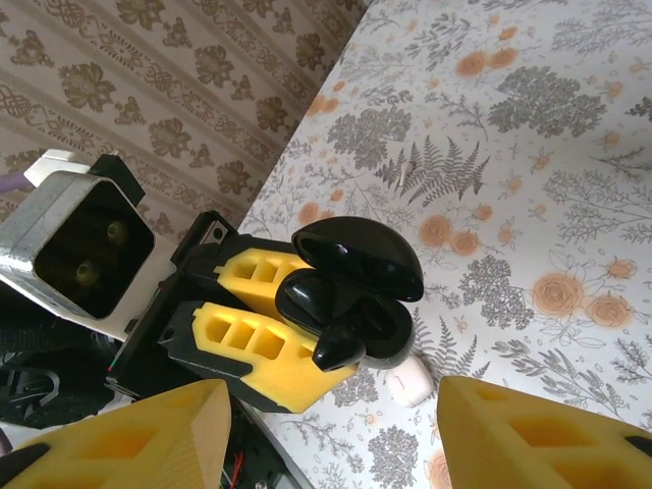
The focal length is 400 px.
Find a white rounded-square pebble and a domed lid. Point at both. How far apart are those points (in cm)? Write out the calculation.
White rounded-square pebble: pixel (409, 381), depth ~ 39.9 cm
Domed lid: pixel (359, 250), depth ~ 12.3 cm
Offset across the image ~ 15.4 cm
Depth offset = 39.9 - 12.3 = 27.6 cm
Distance = sqrt(offset across the image**2 + depth offset**2) = sqrt(15.4**2 + 27.6**2) = 31.6 cm
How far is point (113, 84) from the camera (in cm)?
58.4
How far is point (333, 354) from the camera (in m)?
0.12
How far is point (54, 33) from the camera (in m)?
0.52
